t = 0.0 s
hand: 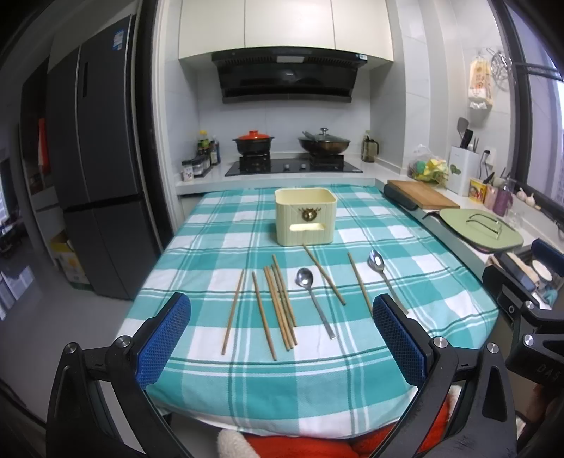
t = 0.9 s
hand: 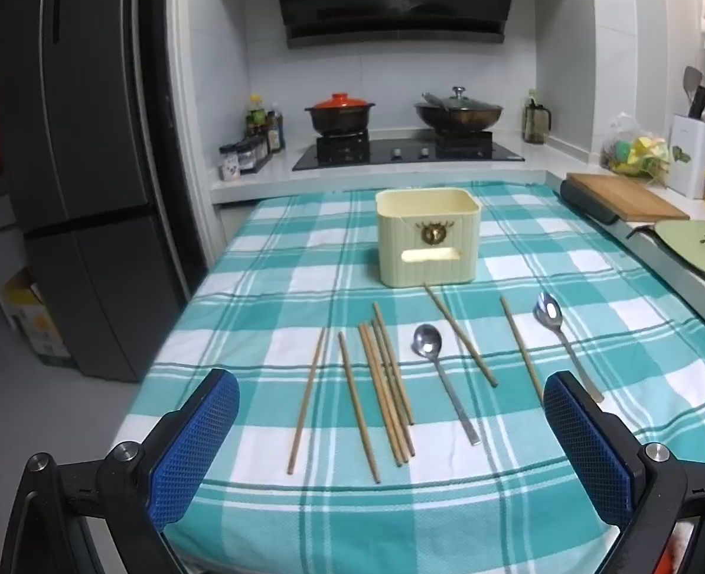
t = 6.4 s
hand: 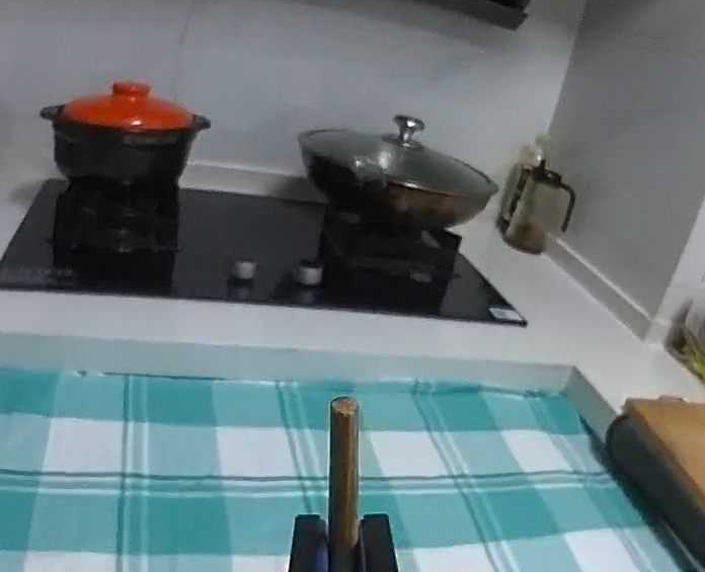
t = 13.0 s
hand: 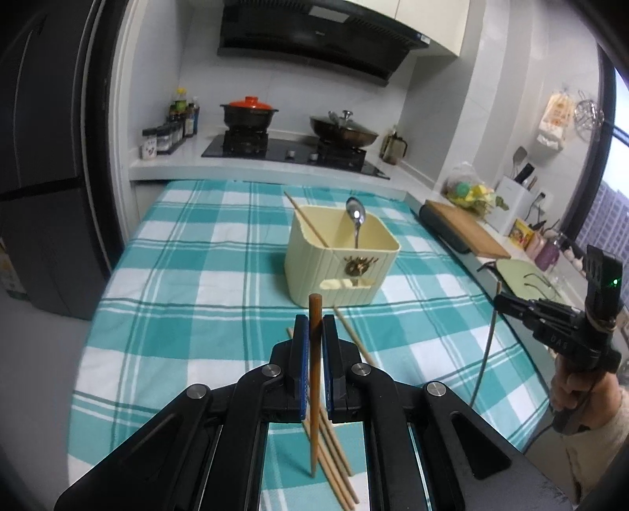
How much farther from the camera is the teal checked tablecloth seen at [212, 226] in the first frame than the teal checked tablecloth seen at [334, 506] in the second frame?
43.2 centimetres
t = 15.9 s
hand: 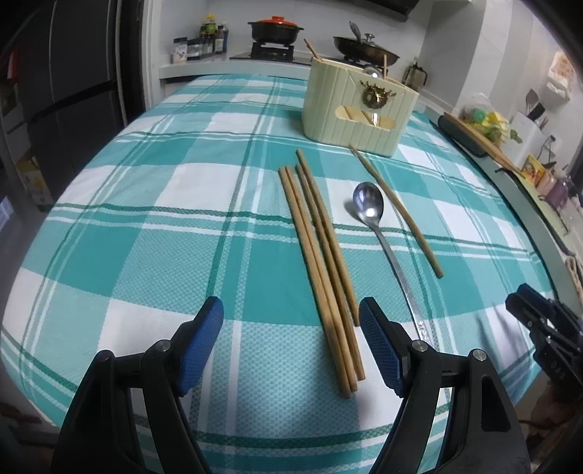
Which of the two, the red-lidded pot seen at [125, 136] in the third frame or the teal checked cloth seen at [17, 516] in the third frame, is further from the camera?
The red-lidded pot
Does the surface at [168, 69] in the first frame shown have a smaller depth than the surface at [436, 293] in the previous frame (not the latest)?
No
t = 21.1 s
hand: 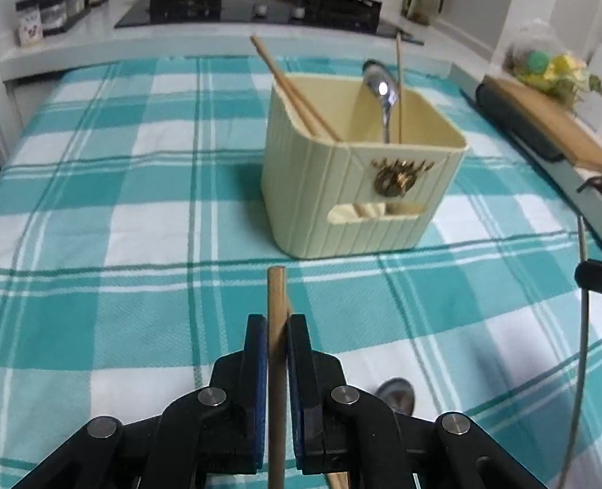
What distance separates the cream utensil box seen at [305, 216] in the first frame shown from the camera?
~54.4 centimetres
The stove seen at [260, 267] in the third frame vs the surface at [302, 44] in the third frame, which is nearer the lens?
The stove seen at [260, 267] in the third frame
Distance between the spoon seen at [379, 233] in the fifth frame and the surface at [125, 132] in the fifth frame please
~42.2 centimetres
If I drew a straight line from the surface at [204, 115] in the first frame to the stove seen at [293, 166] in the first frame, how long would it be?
~75.9 centimetres
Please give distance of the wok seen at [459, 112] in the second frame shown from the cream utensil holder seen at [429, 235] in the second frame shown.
~72.5 centimetres
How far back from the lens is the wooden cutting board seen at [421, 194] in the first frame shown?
~73.9 centimetres
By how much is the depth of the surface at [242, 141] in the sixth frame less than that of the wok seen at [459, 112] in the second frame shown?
59.5 centimetres
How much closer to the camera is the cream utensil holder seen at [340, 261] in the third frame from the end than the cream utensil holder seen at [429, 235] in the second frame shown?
18.8 centimetres
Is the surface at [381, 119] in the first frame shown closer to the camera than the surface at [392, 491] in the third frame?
No
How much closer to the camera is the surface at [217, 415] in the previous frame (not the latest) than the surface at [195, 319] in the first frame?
27.5 centimetres
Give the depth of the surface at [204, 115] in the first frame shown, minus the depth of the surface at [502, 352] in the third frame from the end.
93.0 centimetres
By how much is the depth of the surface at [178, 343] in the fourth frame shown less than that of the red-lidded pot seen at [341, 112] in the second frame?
81.5 centimetres
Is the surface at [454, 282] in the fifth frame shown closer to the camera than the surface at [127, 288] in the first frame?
Yes
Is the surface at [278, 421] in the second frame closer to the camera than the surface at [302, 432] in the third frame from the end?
No
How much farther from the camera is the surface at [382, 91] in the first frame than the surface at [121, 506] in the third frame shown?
60.3 centimetres
